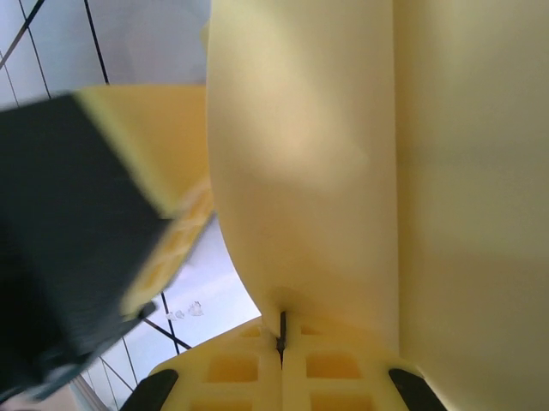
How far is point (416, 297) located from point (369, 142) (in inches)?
1.55

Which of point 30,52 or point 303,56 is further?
point 30,52

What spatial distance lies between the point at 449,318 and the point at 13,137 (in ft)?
0.348

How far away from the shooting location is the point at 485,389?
2.99 inches

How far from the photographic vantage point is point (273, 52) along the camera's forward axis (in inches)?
3.11

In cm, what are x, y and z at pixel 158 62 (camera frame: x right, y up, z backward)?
(-4.4, 5.6, -12.8)

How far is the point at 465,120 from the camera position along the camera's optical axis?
64 mm

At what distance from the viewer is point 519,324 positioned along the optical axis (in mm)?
67

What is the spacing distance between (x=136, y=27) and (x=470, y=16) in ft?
0.395

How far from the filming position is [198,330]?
172 mm

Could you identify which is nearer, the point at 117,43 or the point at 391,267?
the point at 391,267

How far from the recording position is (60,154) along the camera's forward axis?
74 millimetres

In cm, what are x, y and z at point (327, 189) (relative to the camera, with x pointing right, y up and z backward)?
(1.3, 0.5, -8.0)

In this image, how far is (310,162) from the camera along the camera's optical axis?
0.081 meters

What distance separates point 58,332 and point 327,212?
6.9 centimetres

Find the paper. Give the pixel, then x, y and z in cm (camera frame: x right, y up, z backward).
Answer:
(326, 153), at (1.2, 1.3, -7.9)

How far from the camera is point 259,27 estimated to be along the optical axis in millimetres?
79

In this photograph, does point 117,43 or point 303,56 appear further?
point 117,43
